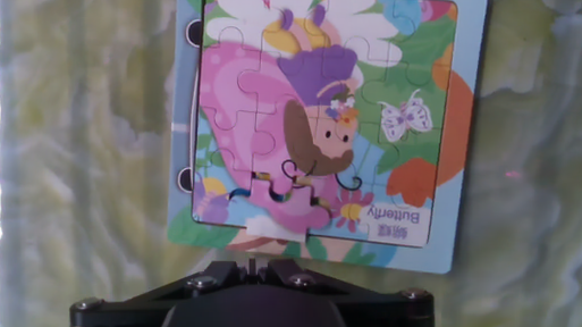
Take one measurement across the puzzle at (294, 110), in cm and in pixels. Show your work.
Real size ≈ 14.6 cm
Edge pixels: (176, 104), (469, 120)
Size in pixels = sqrt((469 - 176)^2 + (120 - 104)^2) = 293 px
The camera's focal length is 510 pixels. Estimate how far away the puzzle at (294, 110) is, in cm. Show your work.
Depth = focal length * real size / size in pixels = 510 * 14.6 / 293 = 25.4 cm
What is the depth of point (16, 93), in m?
0.28
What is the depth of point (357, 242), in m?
0.27
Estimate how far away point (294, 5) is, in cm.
25.0
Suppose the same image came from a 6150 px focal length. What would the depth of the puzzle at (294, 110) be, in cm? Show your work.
Depth = focal length * real size / size in pixels = 6150 * 14.6 / 293 = 306.5 cm
